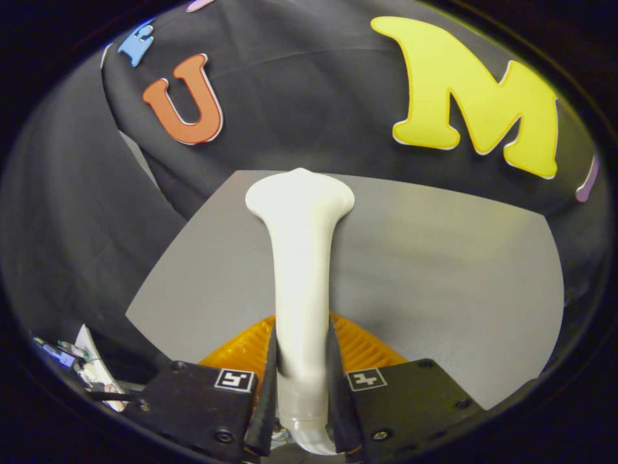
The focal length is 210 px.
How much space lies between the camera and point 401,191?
18.6 cm

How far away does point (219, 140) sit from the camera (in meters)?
0.379

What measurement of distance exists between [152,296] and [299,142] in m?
0.351

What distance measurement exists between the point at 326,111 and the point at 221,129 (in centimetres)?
22.5

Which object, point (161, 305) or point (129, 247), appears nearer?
point (161, 305)

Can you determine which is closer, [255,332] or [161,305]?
[255,332]

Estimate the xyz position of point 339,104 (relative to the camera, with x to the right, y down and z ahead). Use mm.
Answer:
(48, -225, 259)

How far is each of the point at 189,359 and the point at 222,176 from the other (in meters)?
0.476

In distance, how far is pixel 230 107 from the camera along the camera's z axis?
0.980ft

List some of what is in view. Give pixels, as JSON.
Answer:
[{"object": "white garment steamer", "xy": [300, 258]}, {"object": "grey tabletop", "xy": [436, 278]}]

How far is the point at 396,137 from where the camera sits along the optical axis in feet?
0.912

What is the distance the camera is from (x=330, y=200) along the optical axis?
0.158m

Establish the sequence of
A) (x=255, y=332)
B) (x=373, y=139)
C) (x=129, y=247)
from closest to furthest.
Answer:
(x=255, y=332), (x=373, y=139), (x=129, y=247)

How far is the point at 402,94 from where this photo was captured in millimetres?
209

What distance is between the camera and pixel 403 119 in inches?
9.69

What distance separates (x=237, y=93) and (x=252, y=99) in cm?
3.5

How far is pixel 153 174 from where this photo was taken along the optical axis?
1.788ft

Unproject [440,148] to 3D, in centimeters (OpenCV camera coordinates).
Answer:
(21.3, -15.6, 25.9)
